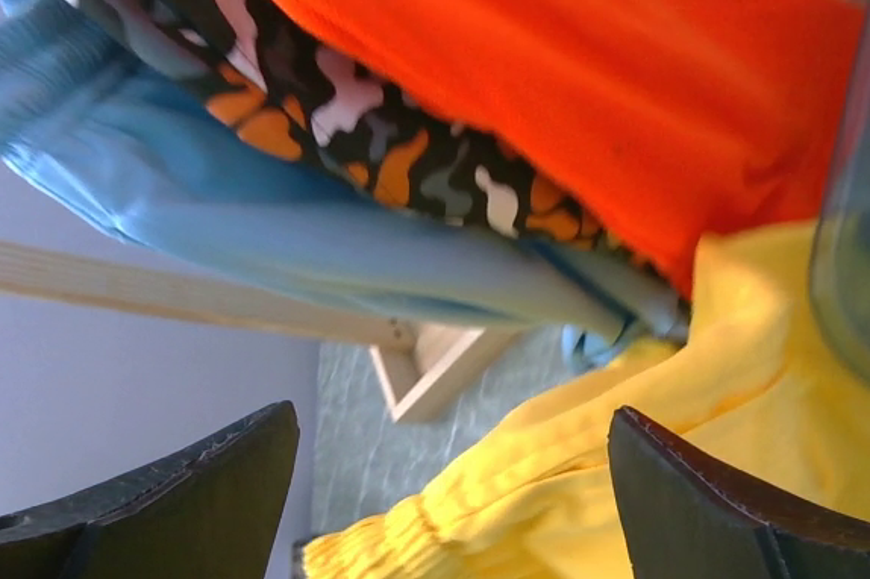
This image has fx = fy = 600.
Camera view: the shorts located at 610,560 left or right of the gripper?
Right
How far is the shorts located at 610,560 from where the picture was taken? [centimeters]
Around 20.1 centimeters
